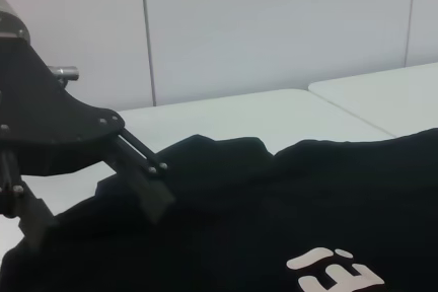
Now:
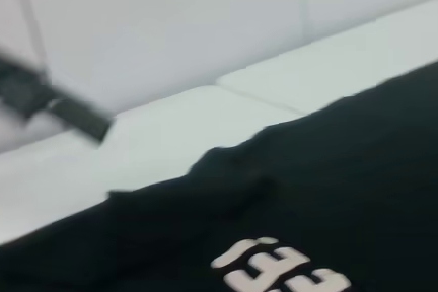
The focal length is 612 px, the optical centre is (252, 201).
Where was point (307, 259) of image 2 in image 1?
[382, 281]
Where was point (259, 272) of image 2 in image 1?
[332, 283]
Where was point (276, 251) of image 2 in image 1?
[352, 267]
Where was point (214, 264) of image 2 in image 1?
[289, 264]
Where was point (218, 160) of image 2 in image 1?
[302, 163]
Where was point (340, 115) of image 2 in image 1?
[430, 144]
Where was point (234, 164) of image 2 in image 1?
[318, 171]
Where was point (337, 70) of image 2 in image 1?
[431, 99]
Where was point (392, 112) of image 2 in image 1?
out of view
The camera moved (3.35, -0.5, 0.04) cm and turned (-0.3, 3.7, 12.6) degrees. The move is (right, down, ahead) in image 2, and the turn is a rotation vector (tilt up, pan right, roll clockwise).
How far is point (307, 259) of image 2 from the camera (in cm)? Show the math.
Match in image 1: (382, 281)
Lens distortion: small
With the camera's turn undone = (382, 281) rotated by (0.3, -3.7, -12.6) degrees = (355, 251)
Disparity in x = 355 - 307 = 48 px
Pixels from centre = 355 - 252 = 103 px
Depth = (focal length * move right - pixels from centre * move ahead) / disparity = (612 * 3.35 - 103 * 0.04) / 48 = (2050.2 - 4.12) / 48 = 2046.08 / 48 = 42.6 cm
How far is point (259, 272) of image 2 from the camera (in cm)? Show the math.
Match in image 1: (332, 283)
Lens distortion: small
With the camera's turn undone = (332, 283) rotated by (0.3, -3.7, -12.6) degrees = (308, 264)
Disparity in x = 308 - 259 = 49 px
Pixels from centre = 308 - 252 = 56 px
Depth = (focal length * move right - pixels from centre * move ahead) / disparity = (612 * 3.35 - 56 * 0.04) / 49 = (2050.2 - 2.24) / 49 = 2047.96 / 49 = 41.8 cm
